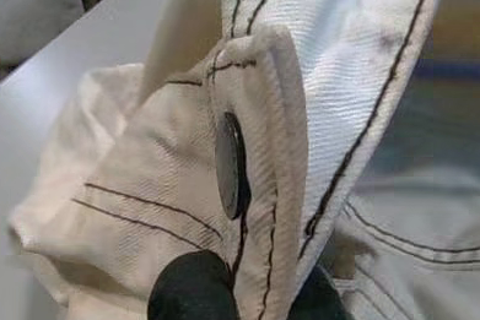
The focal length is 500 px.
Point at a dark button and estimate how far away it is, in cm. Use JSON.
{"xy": [240, 201], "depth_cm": 7.2}
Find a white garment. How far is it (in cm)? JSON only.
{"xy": [291, 75], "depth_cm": 6.4}
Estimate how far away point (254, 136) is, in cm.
6.8
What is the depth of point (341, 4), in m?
0.10
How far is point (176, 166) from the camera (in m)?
0.13
